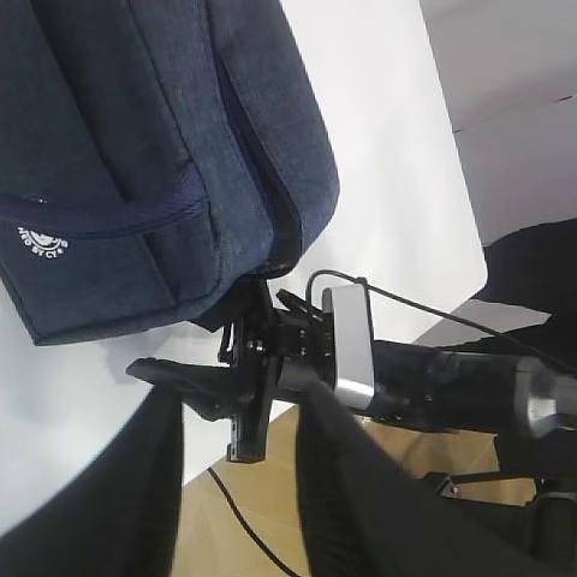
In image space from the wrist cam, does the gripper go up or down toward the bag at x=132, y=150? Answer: Up
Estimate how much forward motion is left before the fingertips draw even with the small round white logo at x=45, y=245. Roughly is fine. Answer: 25 centimetres
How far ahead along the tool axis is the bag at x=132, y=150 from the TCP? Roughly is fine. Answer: 20 centimetres
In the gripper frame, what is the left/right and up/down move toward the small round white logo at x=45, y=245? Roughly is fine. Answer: 12 centimetres to the left, then 5 centimetres down
